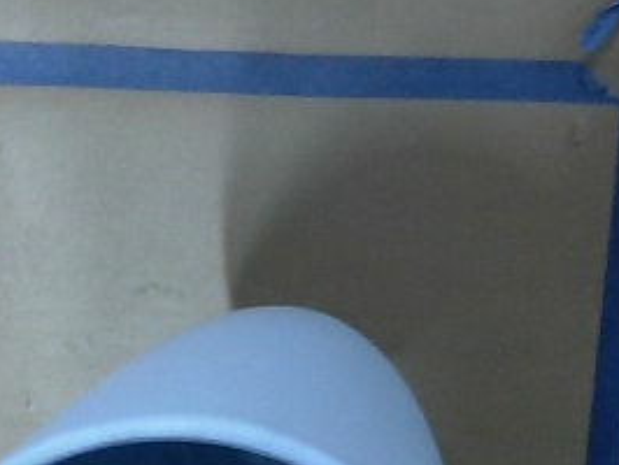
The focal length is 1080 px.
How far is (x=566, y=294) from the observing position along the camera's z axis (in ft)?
0.864

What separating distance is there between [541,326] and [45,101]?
0.434 feet

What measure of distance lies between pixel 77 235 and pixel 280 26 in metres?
0.072

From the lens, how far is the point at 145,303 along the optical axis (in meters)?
0.273

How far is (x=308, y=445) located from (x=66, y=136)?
5.76 inches

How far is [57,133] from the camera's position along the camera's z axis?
0.865ft

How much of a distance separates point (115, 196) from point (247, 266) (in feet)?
0.119

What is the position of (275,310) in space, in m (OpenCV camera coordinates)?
(-0.008, 0.019, 0.263)

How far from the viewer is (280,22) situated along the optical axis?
252 millimetres

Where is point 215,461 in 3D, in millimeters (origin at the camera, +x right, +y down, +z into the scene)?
(-21, 52, 248)

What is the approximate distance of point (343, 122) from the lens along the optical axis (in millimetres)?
257

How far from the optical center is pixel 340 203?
0.262 metres

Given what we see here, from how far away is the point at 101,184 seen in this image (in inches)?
10.47

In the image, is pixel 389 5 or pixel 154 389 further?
pixel 389 5

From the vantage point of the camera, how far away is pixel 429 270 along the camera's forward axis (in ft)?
0.869

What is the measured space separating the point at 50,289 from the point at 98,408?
0.398 feet

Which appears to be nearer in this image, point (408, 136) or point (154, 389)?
point (154, 389)

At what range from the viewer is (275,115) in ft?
0.846

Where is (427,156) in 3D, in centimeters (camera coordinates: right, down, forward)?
(2.8, -1.8, 25.7)

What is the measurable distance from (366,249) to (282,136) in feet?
0.114
